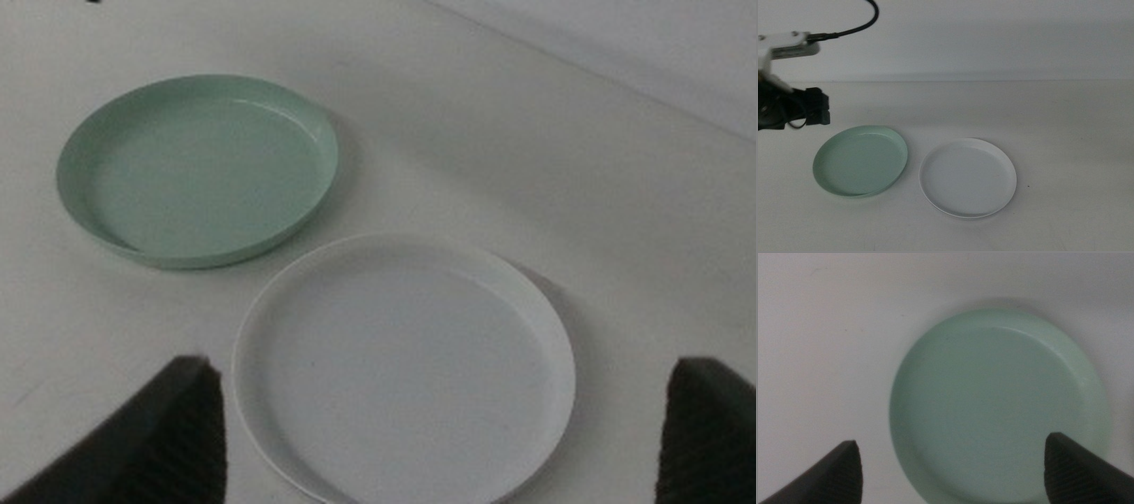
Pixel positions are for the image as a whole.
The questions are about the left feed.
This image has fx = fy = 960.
- the white bowl seen at [404, 373] approach depth from the jaw tips (centimeters): 36.8
